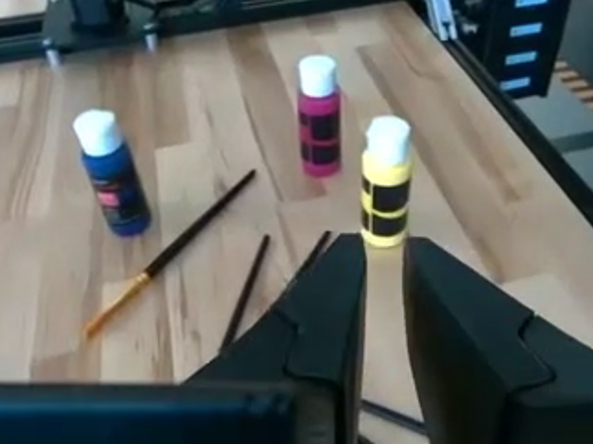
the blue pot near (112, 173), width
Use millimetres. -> Roughly 30 millimetres.
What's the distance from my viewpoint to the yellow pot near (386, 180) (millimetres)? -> Roughly 391 millimetres.
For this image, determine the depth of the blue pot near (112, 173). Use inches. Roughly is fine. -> Roughly 16 inches.
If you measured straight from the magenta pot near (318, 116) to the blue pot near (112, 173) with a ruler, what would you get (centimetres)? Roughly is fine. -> Roughly 15 centimetres.
